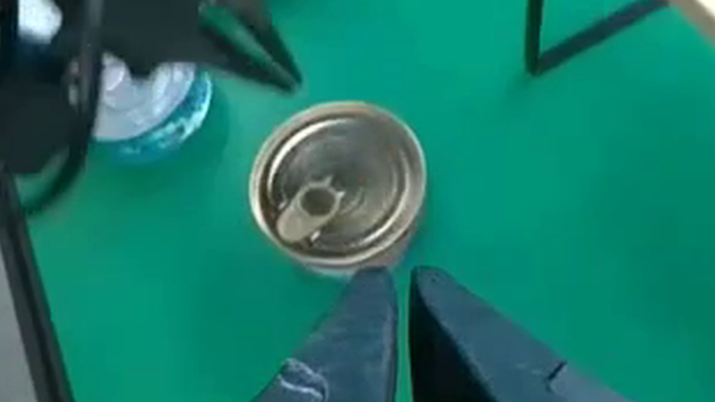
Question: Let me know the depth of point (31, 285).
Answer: I'd estimate 42 centimeters.

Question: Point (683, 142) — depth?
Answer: Its depth is about 39 centimeters.

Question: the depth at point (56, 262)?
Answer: Around 43 centimeters.

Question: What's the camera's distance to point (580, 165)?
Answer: Roughly 40 centimeters.

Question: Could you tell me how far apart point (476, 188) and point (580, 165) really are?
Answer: Just about 6 centimeters.

